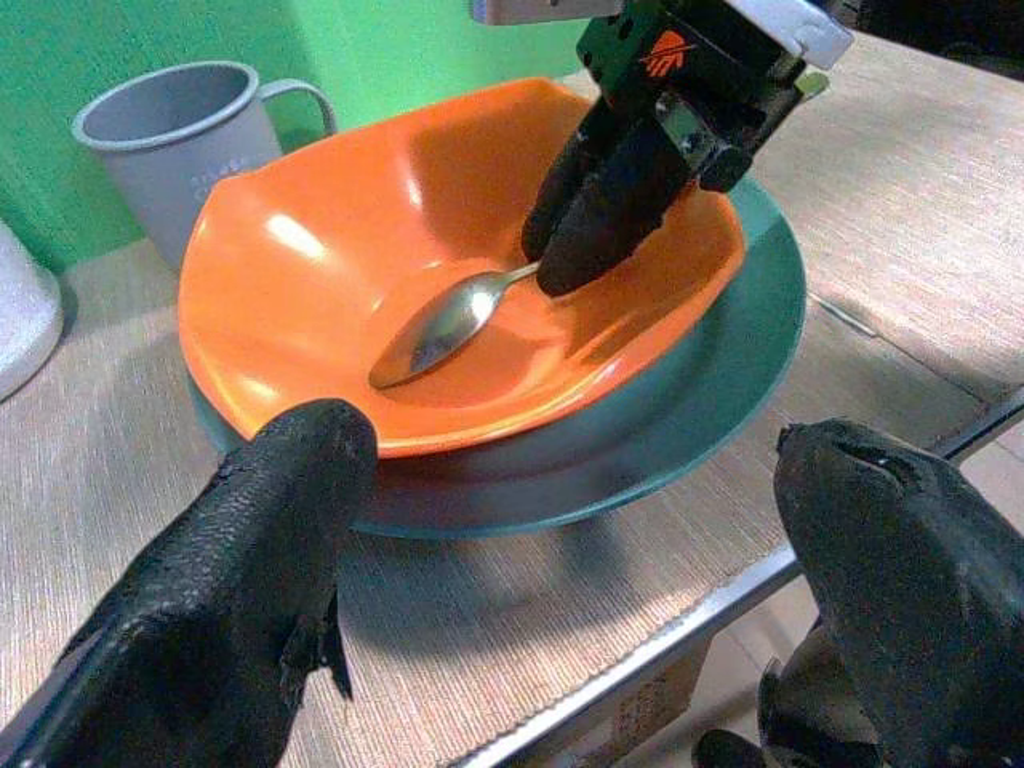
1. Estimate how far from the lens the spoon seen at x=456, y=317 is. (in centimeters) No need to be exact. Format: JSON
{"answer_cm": 25}
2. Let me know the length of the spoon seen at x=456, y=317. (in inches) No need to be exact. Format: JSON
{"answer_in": 3}
